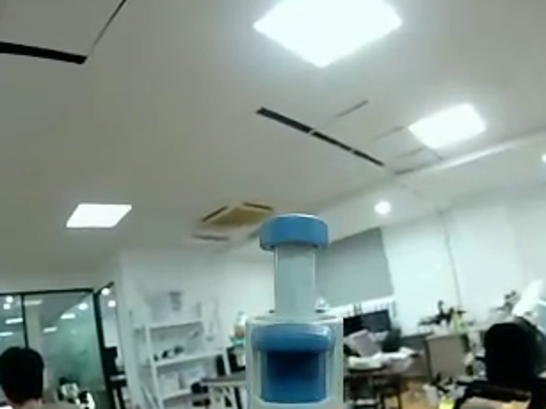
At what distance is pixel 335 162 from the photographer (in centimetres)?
373.9

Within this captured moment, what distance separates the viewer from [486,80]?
2.479 m

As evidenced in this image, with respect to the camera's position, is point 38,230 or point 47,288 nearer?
point 38,230

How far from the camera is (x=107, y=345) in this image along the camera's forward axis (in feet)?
17.699

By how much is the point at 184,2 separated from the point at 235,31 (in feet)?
1.161

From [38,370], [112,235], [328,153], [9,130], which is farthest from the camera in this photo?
[112,235]

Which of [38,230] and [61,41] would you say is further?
[38,230]

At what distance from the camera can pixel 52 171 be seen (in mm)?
2704

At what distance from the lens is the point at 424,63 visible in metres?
2.313

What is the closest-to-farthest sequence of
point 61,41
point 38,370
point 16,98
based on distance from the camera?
point 38,370, point 61,41, point 16,98

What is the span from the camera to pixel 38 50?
5.110ft

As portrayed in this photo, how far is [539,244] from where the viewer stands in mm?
4213

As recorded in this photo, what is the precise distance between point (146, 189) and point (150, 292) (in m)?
1.951

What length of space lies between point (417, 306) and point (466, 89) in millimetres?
3737

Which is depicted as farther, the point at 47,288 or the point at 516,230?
the point at 47,288

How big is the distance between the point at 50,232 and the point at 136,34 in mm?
2953

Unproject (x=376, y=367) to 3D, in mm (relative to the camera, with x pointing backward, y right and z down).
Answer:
(-2307, 702, 1076)

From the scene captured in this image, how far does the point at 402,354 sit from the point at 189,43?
2456mm

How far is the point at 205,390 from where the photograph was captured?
3.468 m

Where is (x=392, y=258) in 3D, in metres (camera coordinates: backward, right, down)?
(-5.734, 1.879, 0.810)

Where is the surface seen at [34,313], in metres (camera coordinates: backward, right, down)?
(-4.816, -3.698, 1.417)

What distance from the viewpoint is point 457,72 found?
2397mm

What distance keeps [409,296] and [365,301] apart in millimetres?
794
